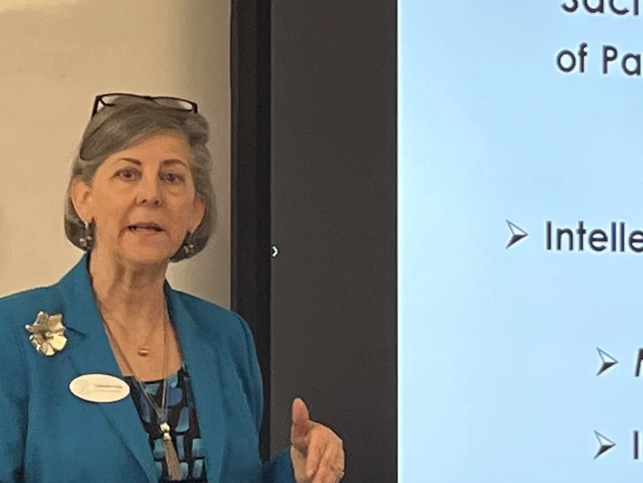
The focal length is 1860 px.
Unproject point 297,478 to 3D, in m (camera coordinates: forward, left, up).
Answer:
(2.88, 0.04, -0.37)

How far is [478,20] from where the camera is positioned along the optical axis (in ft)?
12.1

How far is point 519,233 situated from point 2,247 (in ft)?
3.32

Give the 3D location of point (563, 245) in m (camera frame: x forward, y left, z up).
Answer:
(3.72, -0.48, -0.01)

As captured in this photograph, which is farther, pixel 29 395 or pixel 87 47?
pixel 87 47

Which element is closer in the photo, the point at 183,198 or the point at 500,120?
the point at 183,198

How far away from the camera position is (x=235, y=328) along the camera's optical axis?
299 cm

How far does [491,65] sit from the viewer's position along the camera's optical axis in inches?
145

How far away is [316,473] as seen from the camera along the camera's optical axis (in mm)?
2821

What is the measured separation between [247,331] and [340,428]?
0.59 metres

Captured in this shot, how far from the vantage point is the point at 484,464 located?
362 centimetres

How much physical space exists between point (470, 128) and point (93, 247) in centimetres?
100

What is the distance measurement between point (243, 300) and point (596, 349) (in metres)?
0.75

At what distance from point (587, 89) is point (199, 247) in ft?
3.59

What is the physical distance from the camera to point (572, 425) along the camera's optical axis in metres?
3.69

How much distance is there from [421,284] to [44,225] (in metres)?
0.73

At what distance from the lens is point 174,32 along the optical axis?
11.8ft

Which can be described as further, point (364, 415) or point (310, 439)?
point (364, 415)

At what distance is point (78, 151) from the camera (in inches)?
122

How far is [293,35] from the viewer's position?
3.55 metres

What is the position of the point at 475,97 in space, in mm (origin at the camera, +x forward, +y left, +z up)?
(3669, -303, 282)
